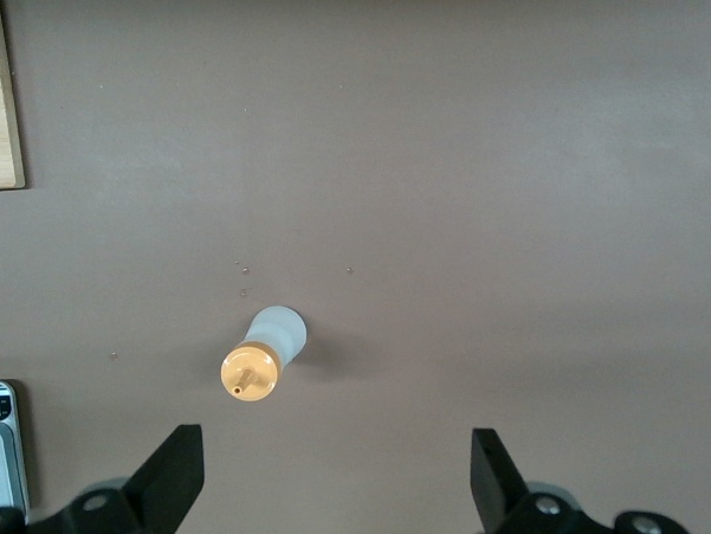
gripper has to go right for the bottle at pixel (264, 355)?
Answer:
nope
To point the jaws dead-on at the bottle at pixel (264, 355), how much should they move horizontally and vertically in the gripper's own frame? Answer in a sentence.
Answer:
You'd move 3.4 in left and 1.9 in down.
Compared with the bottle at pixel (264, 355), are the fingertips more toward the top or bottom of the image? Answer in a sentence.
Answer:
The fingertips are nearer the bottom of the image than the bottle at pixel (264, 355).
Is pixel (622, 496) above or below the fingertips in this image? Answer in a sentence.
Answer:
Pixel (622, 496) appears below the fingertips in the image.
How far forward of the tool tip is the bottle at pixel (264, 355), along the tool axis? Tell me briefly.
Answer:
Looks like 10.1 in.
